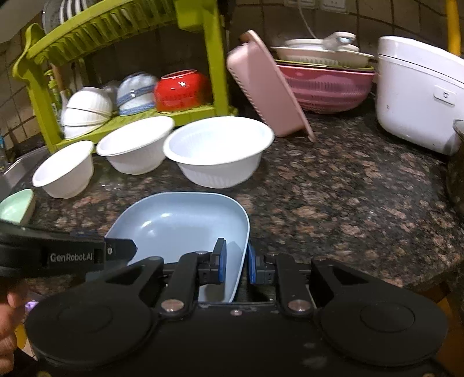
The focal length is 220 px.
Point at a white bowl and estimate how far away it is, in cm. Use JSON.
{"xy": [218, 152], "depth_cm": 29.5}
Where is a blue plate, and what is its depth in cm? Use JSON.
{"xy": [168, 225], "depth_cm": 18.5}
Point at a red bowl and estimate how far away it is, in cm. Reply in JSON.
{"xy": [186, 89], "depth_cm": 33.8}
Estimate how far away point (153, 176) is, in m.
0.29
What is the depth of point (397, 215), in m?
0.19
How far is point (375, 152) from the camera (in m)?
0.29
